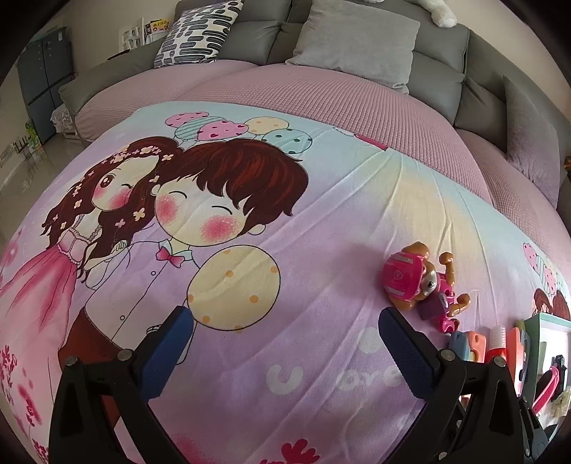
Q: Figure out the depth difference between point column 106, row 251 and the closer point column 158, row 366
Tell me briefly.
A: Roughly 3.1 inches farther from the camera.
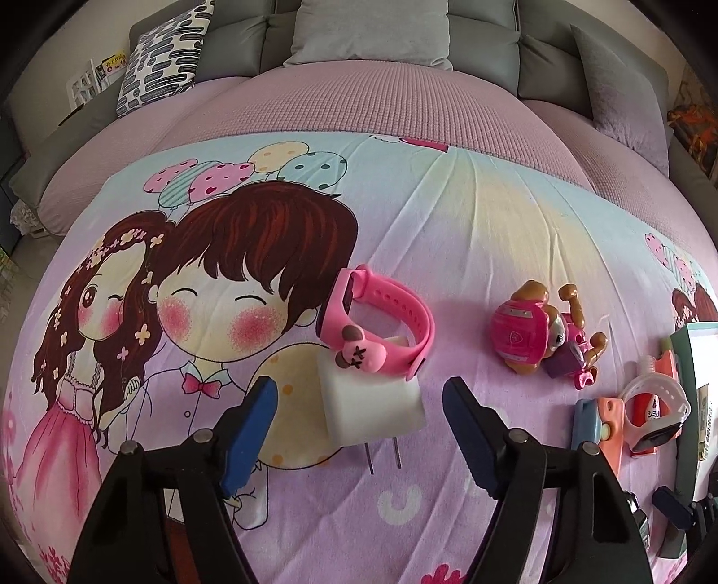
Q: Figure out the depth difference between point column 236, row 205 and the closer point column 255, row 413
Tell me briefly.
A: Roughly 3.9 inches farther from the camera.
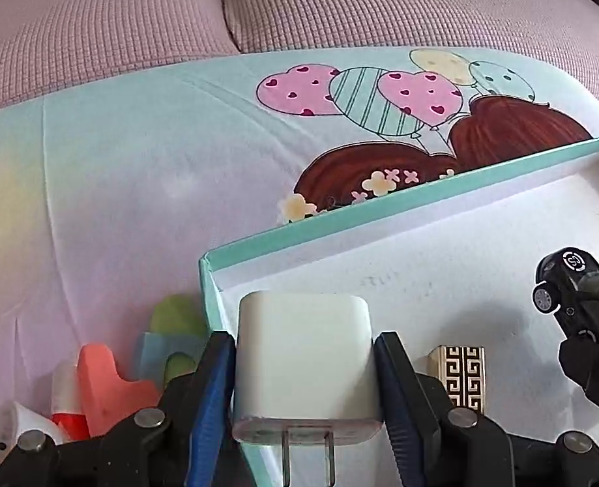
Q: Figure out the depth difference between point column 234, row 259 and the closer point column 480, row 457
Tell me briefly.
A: Roughly 3.6 inches farther from the camera.
